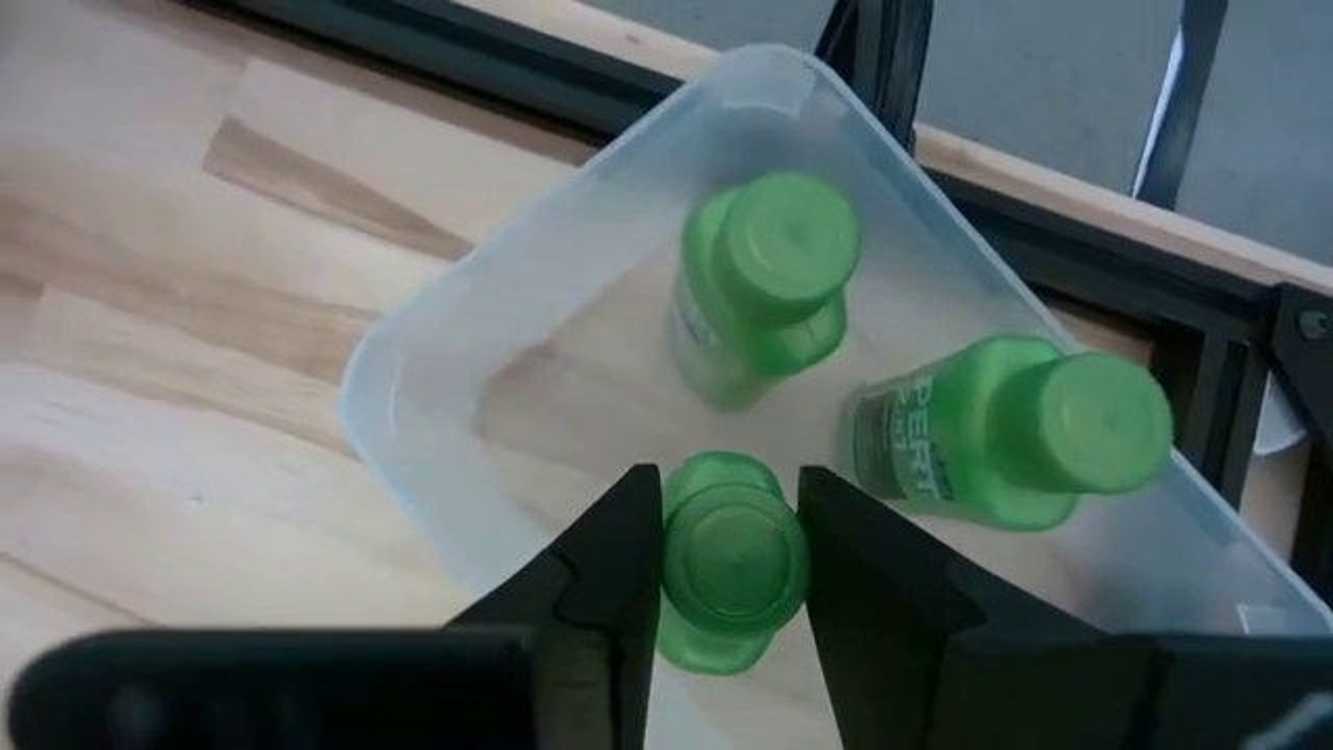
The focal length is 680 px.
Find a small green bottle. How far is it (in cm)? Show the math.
Pixel: (738, 555)
Edge pixels: (729, 673), (741, 454)
Apparent size = √((741 − 729)² + (673 − 454)²) = 219 px
Actual size ≈ 3.1 cm
Depth = focal length × actual size ÷ apparent size = 680 × 3.1 ÷ 219 = 9.6 cm
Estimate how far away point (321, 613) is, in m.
0.19
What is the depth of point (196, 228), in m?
0.20
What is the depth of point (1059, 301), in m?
0.21
